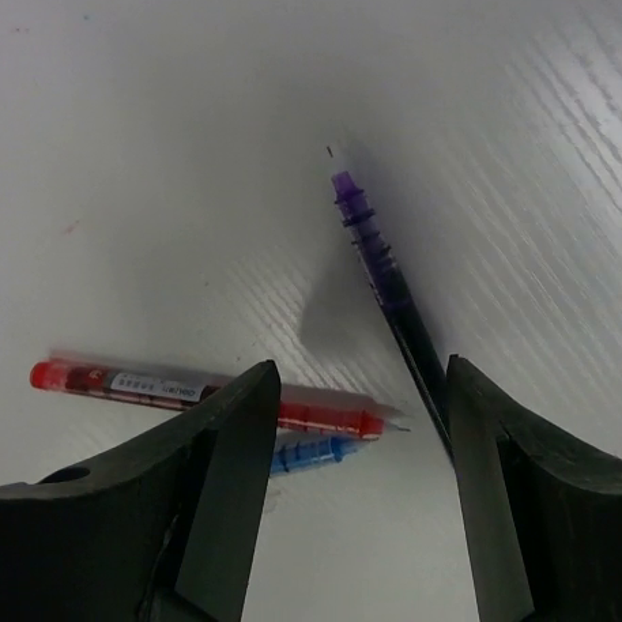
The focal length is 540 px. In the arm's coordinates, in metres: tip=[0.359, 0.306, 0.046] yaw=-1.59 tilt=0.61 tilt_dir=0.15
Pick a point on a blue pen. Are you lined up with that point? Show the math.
Blue pen: pixel (301, 455)
Where the gripper would land if lowered vertically: (370, 346)
Offset right in the picture: about -0.023 m
Offset up in the picture: about -0.037 m
Picture right, in the arm's axes = (cos(yaw), sin(yaw)) = (cos(-1.59), sin(-1.59)) = (-0.019, -1.000)
Picture up, in the arm's axes = (-sin(yaw), cos(yaw)) = (1.000, -0.019)
Move = offset right * picture right + offset up * picture up = -0.023 * (-0.019, -1.000) + (-0.037) * (1.000, -0.019) = (-0.037, 0.024) m
Target = tip + move = (0.359, 0.306) + (-0.037, 0.024) = (0.322, 0.330) m
Distance to move = sqrt((-0.037)^2 + 0.024^2) = 0.044 m
Lined up (within 0.02 m)? 0.044 >= 0.02, so no
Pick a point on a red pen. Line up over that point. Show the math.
Red pen: pixel (304, 411)
Where the gripper would land if lowered vertically: (370, 346)
Offset right in the picture: about -0.022 m
Offset up in the picture: about -0.020 m
Picture right, in the arm's axes = (cos(yaw), sin(yaw)) = (cos(-1.59), sin(-1.59)) = (-0.019, -1.000)
Picture up, in the arm's axes = (-sin(yaw), cos(yaw)) = (1.000, -0.019)
Move = offset right * picture right + offset up * picture up = -0.022 * (-0.019, -1.000) + (-0.020) * (1.000, -0.019) = (-0.020, 0.022) m
Target = tip + move = (0.359, 0.306) + (-0.020, 0.022) = (0.339, 0.328) m
Distance to move = sqrt((-0.020)^2 + 0.022^2) = 0.030 m
Lined up to begin with (within 0.02 m)? 0.030 >= 0.02, so no
